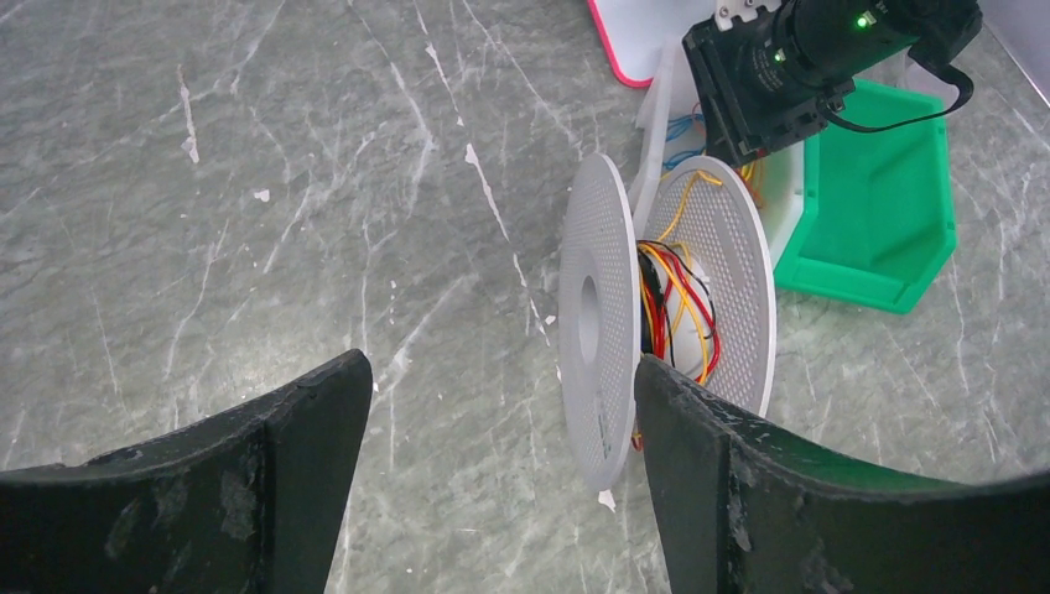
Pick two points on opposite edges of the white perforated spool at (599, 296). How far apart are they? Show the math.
Actual size: about 18.5 cm
Edge pixels: (599, 155), (599, 490)
Size in pixels = 490 - 155 = 335 px
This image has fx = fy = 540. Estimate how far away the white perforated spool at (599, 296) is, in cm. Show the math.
Distance from the camera = focal length * actual size / size in pixels = 540 * 18.5 / 335 = 29.8 cm
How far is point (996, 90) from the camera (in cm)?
56.1
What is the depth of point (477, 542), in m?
0.38
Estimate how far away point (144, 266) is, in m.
0.42
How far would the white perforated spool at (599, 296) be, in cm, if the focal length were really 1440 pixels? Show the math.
Distance from the camera = focal length * actual size / size in pixels = 1440 * 18.5 / 335 = 79.5 cm
